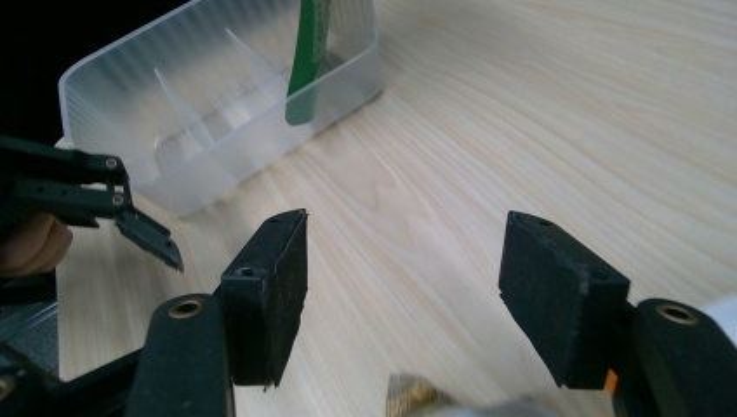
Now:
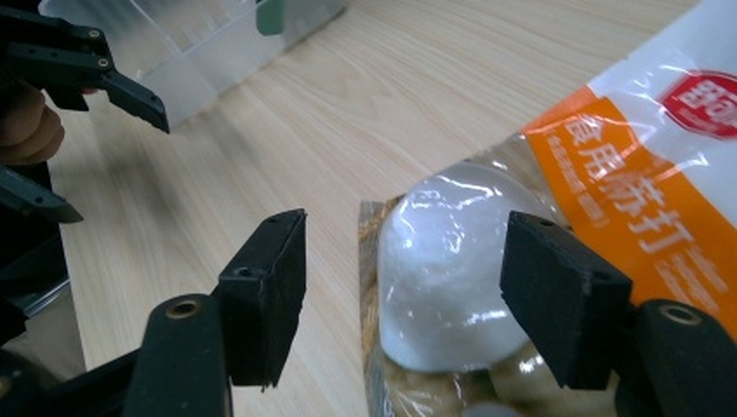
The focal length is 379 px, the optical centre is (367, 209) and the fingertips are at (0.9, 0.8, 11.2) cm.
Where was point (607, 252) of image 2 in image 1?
out of view
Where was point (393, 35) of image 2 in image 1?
[434, 136]
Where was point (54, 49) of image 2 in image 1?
[65, 185]
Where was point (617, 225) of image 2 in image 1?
out of view
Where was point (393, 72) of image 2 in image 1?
[432, 186]
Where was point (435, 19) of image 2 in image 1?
[479, 122]
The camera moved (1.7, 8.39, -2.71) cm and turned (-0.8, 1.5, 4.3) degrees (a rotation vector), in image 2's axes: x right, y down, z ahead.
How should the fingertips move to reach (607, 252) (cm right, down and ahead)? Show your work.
In image 1: out of view, so can't triangulate
Depth by eye ≈ 12.1 cm
Right of the camera = (x - centre x) * depth / focal length = (607 - 367) * 12.1 / 379 = 7.7 cm
Down from the camera = (y - centre y) * depth / focal length = (252 - 209) * 12.1 / 379 = 1.4 cm
From the fingertips = (right, down, depth) - fingertips = (7.7, 1.4, 12.1) - (0.9, 0.8, 11.2) = (6.8, 0.6, 0.9) cm
Would closing now pinch that exact spot? no
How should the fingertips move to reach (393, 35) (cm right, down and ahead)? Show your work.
In image 1: (434, 136)
Lens distortion: small
Without the rotation = (434, 136) rotated by (0.8, -1.5, -4.3) degrees = (418, 126)
Shift in y = 126 - 35 = 91 px
Pixels from centre = 126 - 209 = -83 px
Depth = (focal length * move down - pixels from centre * move ahead) / shift = (379 * 8.39 - (-83) * (-2.71)) / 91 = (3179.81 - 224.93) / 91 = 2954.88 / 91 = 32.5 cm
Right of the camera ≈ 2.3 cm
Down from the camera ≈ -15.1 cm
From the fingertips = (right, down, depth) - fingertips = (2.3, -15.1, 32.5) - (0.9, 0.8, 11.2) = (1.4, -15.9, 21.3) cm
Would closing now pinch that exact spot? no
